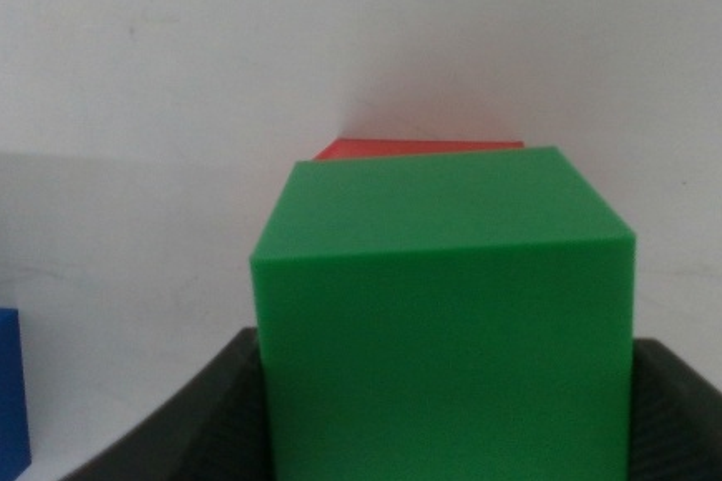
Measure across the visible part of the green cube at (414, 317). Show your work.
Real size ≈ 5.1 cm
Edge pixels: (258, 317), (631, 317)
Size in the image = 631 - 258 = 373 px
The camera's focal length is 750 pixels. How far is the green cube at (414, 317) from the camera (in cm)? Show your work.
Distance = focal length * real size / size in the image = 750 * 5.1 / 373 = 10.3 cm
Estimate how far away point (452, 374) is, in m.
0.10
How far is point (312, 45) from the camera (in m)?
0.20
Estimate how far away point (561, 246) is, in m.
0.10
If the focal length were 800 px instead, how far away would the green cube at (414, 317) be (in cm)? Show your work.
Distance = focal length * real size / size in the image = 800 * 5.1 / 373 = 10.9 cm
